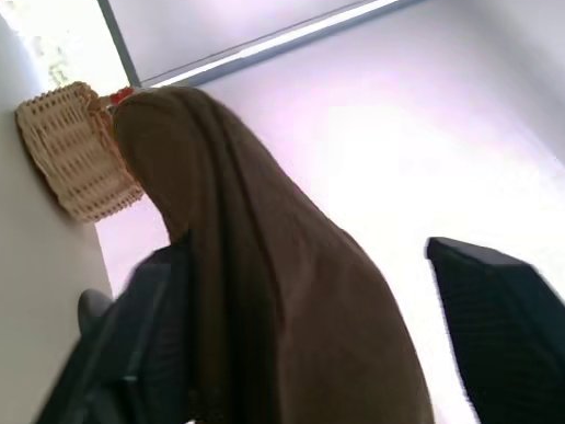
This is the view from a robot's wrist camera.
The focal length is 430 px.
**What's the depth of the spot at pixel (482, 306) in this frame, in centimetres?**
8.1 cm

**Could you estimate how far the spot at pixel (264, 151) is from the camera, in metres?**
0.099 m

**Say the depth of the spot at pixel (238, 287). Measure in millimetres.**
85 mm

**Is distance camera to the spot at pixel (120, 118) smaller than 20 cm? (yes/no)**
Yes

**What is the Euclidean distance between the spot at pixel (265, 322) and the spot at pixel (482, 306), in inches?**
1.6 in

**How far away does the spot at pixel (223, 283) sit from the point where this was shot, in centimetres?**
8.5 cm

